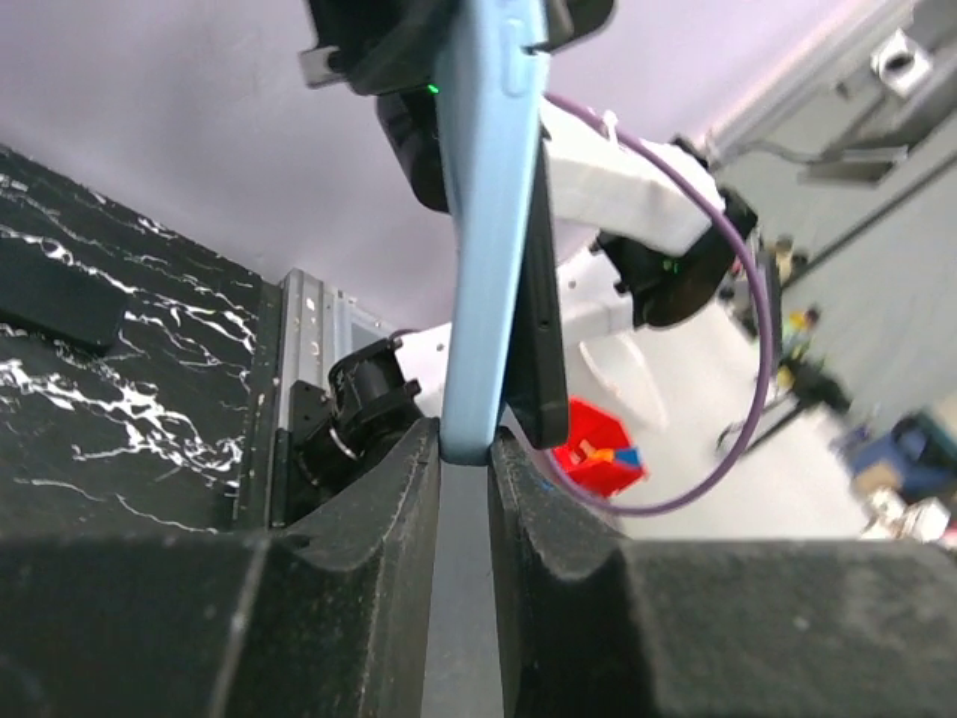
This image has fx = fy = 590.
Input: how far to the light blue phone case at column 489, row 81 from the fingertips
Reply in plain English.
Output: The gap between the jaw tips and the light blue phone case is about 8.3 cm.
